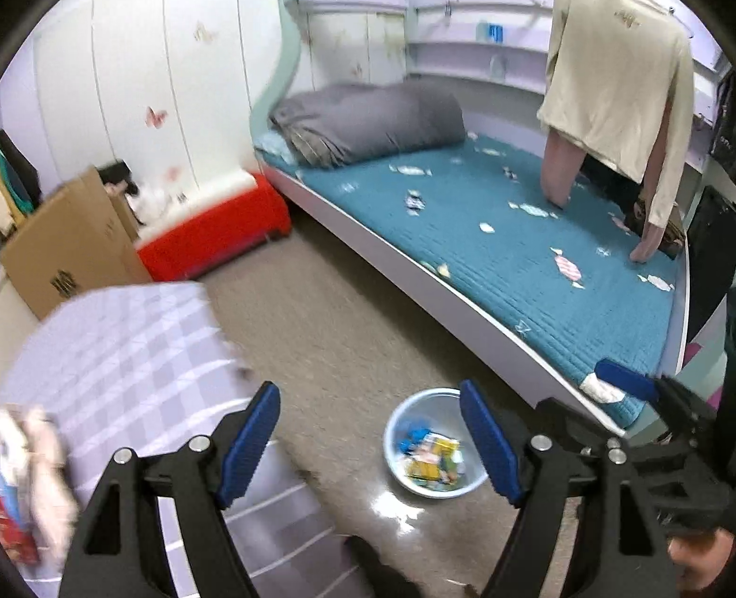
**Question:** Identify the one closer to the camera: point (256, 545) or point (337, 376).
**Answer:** point (256, 545)

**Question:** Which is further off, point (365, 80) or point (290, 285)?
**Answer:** point (365, 80)

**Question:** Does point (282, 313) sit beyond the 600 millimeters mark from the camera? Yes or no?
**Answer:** yes

